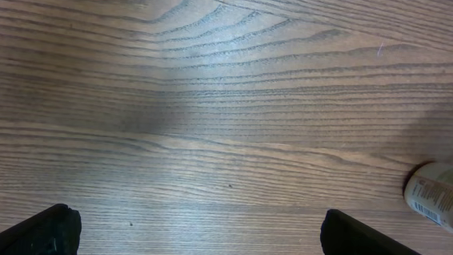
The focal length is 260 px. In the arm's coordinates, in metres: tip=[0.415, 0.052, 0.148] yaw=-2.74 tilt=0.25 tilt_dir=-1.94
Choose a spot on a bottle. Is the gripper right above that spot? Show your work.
Bottle: at (429, 188)
Going straight down, the gripper lands at: (168, 119)
Offset right in the picture ≈ 0.288 m
Offset up in the picture ≈ -0.081 m
Picture right, in the arm's axes = (cos(yaw), sin(yaw)) = (cos(-2.74), sin(-2.74)) = (-0.920, -0.391)
Picture up, in the arm's axes = (-sin(yaw), cos(yaw)) = (0.391, -0.920)
Move = offset right × picture right + offset up × picture up = 0.288 × (-0.920, -0.391) + (-0.081) × (0.391, -0.920) = (-0.297, -0.038) m
Target = tip + move = (0.415, 0.052) + (-0.297, -0.038) = (0.118, 0.014) m
Distance to move = √((-0.297)² + (-0.038)²) = 0.299 m
Lined up (within 0.02 m)? 0.299 ≥ 0.02, so no
